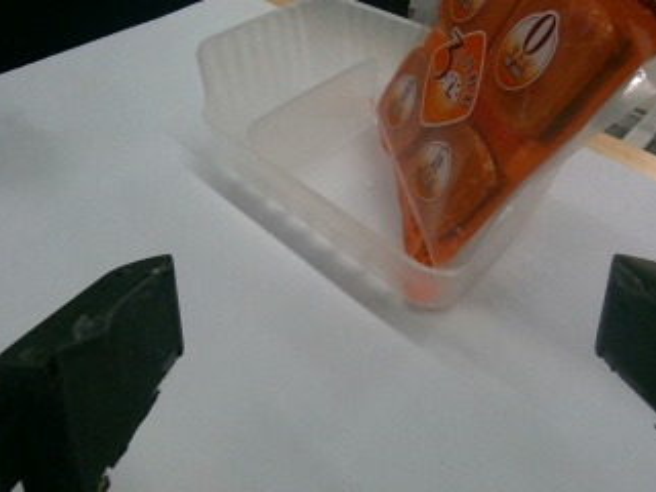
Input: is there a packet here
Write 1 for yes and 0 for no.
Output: 1
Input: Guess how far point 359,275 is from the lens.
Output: Approximately 28.7 cm.
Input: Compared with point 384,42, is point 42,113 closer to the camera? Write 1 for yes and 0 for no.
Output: 0
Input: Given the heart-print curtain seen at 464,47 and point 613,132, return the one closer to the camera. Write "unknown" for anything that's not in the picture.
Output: unknown
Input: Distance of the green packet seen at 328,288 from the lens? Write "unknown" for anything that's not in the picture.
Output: unknown
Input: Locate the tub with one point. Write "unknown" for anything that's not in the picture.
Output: 273,93
